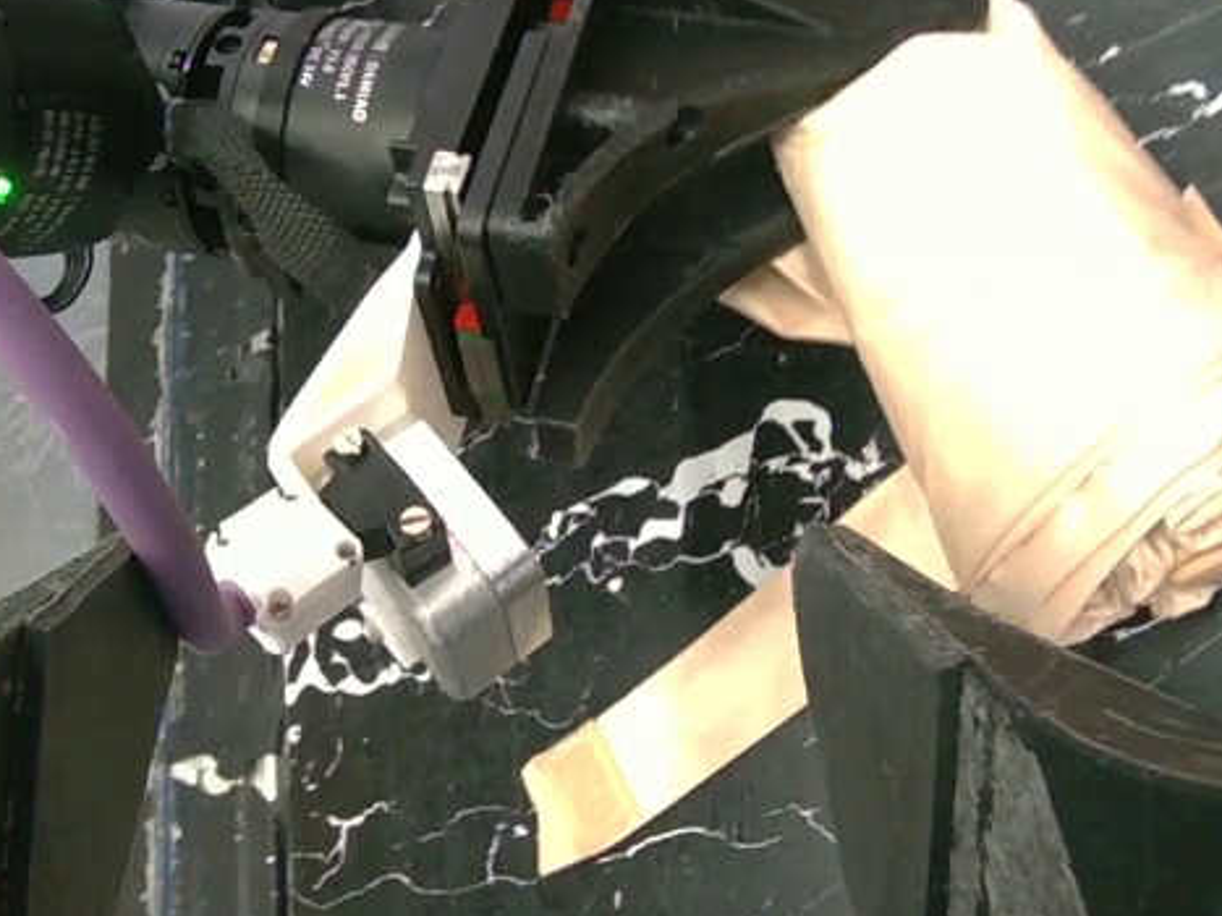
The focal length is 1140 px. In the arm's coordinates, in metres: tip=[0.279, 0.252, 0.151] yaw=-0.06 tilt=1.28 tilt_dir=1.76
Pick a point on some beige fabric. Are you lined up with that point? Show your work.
Beige fabric: pixel (1055, 323)
Where the gripper would land, going straight down: (912, 639)
Gap right in the picture ≈ 0.052 m
Gap up in the picture ≈ 0.045 m
Picture right, in the arm's axes = (cos(yaw), sin(yaw)) = (cos(-0.06), sin(-0.06)) = (0.998, -0.060)
Picture up, in the arm's axes = (-sin(yaw), cos(yaw)) = (0.060, 0.998)
Move = gap right × picture right + gap up × picture up = 0.052 × (0.998, -0.060) + 0.045 × (0.060, 0.998) = (0.055, 0.042) m
Target = tip + move = (0.279, 0.252) + (0.055, 0.042) = (0.334, 0.294) m
Distance to move = √(0.055² + 0.042²) = 0.069 m
Lined up (within 0.02 m)? 0.069 ≥ 0.02, so no
